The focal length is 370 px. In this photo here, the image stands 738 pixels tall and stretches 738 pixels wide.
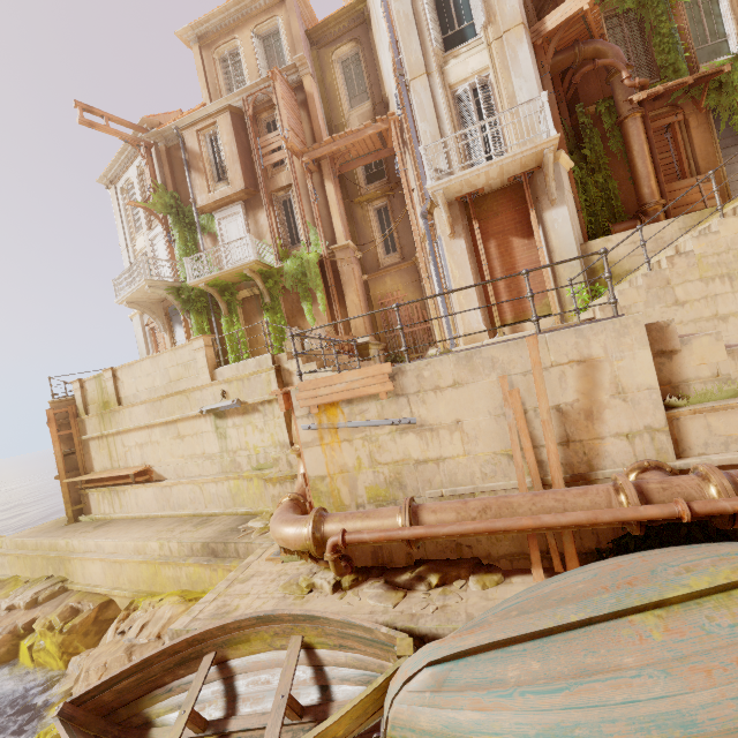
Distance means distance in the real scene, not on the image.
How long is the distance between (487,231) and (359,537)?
9435mm

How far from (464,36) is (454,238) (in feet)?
20.6

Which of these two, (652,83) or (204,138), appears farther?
(204,138)

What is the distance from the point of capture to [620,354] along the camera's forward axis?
5039mm

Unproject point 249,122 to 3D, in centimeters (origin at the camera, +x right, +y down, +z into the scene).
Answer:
(-554, -1144, 1714)

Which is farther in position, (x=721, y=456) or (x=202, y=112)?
(x=202, y=112)

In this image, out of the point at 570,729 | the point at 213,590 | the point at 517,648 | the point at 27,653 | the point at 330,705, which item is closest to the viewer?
the point at 570,729

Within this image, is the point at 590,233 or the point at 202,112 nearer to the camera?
the point at 590,233

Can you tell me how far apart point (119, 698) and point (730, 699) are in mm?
7394

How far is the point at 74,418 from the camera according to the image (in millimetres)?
15359

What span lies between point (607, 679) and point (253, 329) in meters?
17.2

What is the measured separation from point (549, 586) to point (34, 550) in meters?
17.9

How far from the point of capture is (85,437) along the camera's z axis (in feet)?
49.2

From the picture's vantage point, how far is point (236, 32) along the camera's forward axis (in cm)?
1741

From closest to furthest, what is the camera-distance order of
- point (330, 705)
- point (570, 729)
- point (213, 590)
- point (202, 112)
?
point (570, 729) → point (330, 705) → point (213, 590) → point (202, 112)

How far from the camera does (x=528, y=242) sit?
1059cm

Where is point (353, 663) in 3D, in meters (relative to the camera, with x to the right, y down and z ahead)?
(-0.20, 3.70, 4.63)

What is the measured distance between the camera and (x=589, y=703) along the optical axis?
9.24 feet

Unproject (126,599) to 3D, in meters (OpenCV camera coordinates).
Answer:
(-7.25, 6.87, 11.02)

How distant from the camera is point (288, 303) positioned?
1722 centimetres

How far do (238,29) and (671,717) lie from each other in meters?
25.1

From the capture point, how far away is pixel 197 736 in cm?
500

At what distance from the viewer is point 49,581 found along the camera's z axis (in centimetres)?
1243
